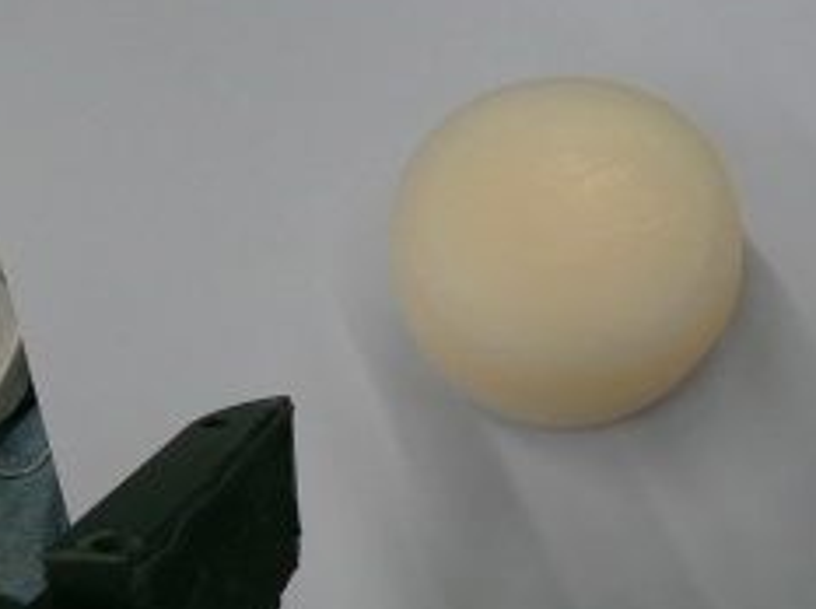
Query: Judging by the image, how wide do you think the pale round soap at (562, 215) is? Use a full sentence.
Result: For the pale round soap at (562, 215), the width is 6.1 cm.
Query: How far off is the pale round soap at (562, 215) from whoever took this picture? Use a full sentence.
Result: In camera coordinates, the pale round soap at (562, 215) has a depth of 12.8 cm.
